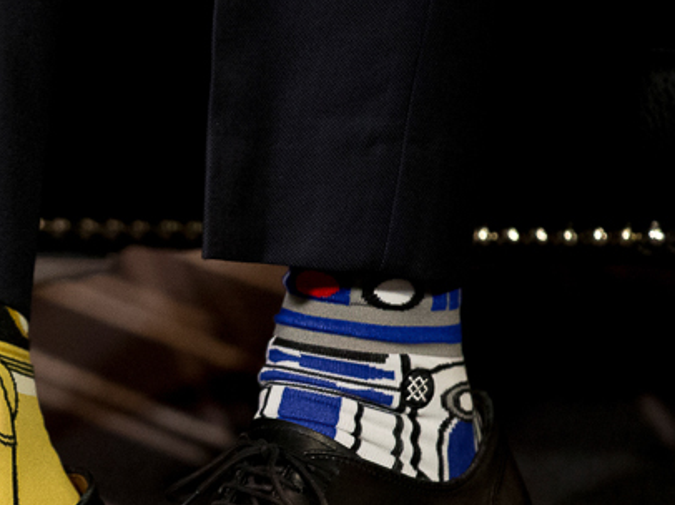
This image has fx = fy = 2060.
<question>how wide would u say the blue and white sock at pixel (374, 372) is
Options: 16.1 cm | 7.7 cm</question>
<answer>7.7 cm</answer>
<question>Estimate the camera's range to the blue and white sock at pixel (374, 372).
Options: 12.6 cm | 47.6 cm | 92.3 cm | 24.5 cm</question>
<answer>92.3 cm</answer>
